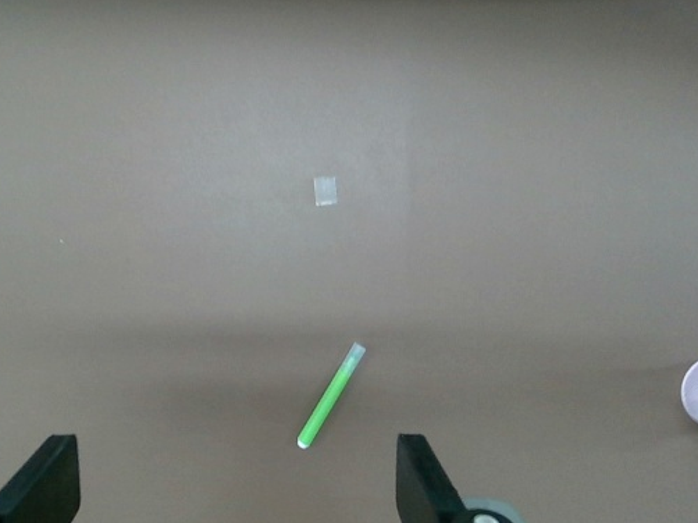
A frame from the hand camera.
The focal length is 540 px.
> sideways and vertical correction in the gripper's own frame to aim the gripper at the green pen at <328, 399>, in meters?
Right by 0.071 meters and down by 0.148 meters.
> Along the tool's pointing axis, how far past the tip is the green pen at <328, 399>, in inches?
16.4 inches.
